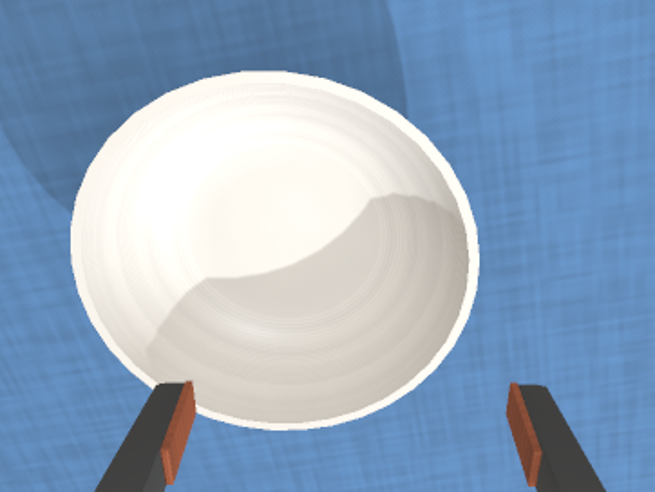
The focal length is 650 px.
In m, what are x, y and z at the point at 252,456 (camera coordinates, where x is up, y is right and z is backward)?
(-0.086, -0.030, -0.265)

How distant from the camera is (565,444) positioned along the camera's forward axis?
0.122m

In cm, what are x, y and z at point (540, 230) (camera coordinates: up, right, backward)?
(0.5, 7.1, -21.6)

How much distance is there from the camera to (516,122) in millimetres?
200

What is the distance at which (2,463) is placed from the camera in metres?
0.271

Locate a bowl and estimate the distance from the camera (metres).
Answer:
[275, 250], 0.218 metres

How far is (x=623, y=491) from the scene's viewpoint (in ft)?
0.883

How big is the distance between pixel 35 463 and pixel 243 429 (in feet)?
0.290

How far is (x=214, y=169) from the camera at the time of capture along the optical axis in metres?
0.206

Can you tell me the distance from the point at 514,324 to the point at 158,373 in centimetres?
12.5

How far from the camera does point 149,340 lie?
0.214 metres

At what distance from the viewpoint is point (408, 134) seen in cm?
17.1

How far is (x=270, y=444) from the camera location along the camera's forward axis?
26.2cm
